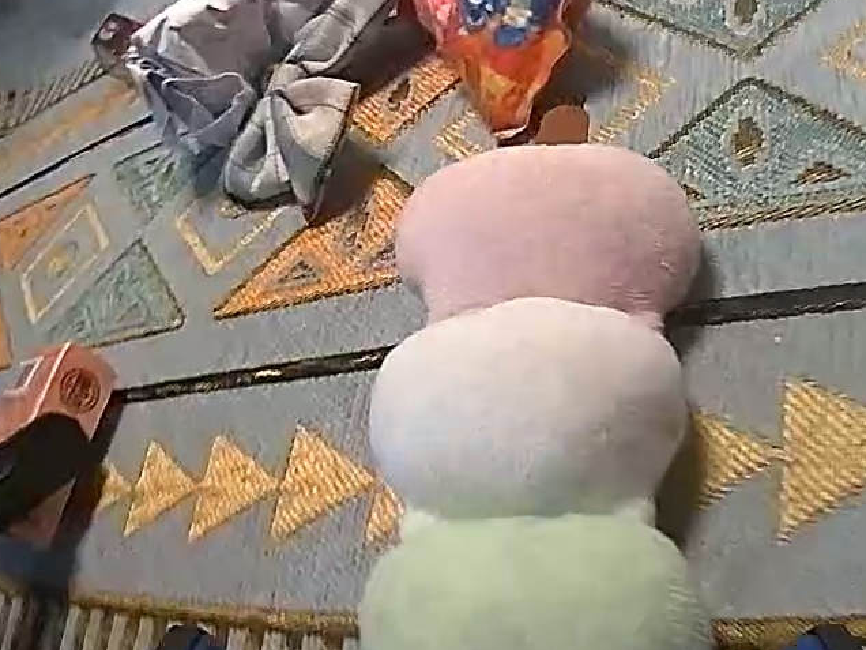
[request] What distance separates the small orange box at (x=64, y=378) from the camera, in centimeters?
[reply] 21.5 cm
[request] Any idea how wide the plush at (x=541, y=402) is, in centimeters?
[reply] 3.4 cm
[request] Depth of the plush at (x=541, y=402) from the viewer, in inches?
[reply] 4.8 in
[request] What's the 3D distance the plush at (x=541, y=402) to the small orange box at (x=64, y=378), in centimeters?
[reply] 15.9 cm
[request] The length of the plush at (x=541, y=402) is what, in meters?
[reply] 0.050 m
